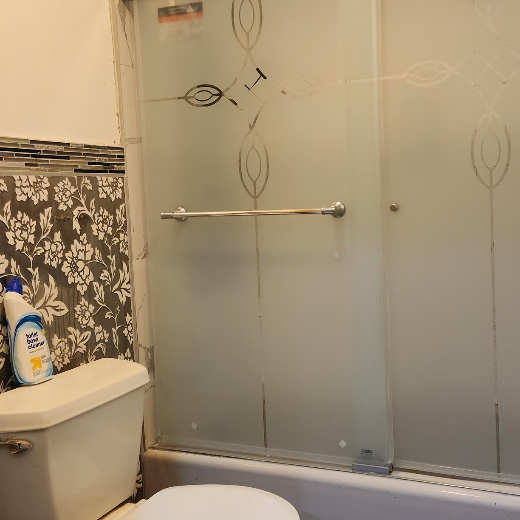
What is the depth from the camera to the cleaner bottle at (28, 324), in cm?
152.5
